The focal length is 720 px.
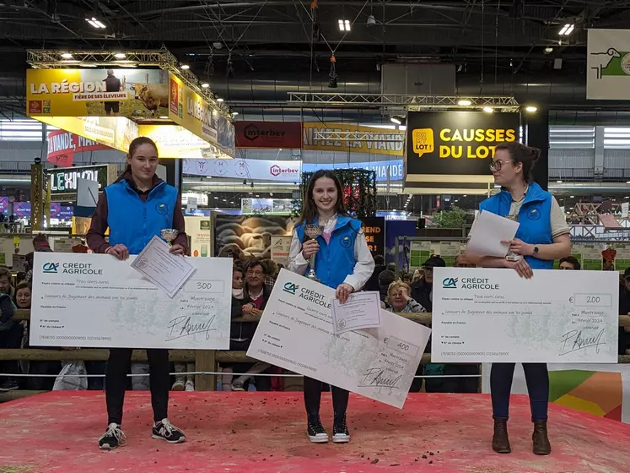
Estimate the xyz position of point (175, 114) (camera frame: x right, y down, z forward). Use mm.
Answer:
(-2151, -1872, 11047)

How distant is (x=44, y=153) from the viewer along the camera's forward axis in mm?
34094

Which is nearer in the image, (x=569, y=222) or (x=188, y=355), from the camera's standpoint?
(x=188, y=355)

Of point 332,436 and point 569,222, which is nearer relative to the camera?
point 332,436

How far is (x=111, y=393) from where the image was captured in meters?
3.33

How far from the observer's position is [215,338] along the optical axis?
346 centimetres

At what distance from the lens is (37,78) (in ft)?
35.4

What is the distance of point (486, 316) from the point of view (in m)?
3.35

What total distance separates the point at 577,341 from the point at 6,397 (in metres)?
3.64

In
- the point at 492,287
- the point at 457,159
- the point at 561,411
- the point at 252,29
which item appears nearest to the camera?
the point at 492,287

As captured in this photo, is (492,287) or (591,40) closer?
(492,287)

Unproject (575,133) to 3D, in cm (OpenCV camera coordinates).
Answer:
(1185, -466, 3269)

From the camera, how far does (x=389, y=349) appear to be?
11.7 ft

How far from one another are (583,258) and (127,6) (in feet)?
28.6

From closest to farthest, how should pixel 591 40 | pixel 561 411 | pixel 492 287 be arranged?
pixel 492 287 → pixel 561 411 → pixel 591 40

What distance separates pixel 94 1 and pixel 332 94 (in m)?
4.47

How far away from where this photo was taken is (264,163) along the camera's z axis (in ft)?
90.6

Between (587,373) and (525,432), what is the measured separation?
1.19m

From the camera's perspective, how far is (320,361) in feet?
11.3

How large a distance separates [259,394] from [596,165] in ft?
100

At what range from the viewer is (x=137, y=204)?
3.36m

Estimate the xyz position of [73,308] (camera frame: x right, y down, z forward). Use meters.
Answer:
(-1.14, 0.34, 3.41)

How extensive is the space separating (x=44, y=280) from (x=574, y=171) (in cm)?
3175
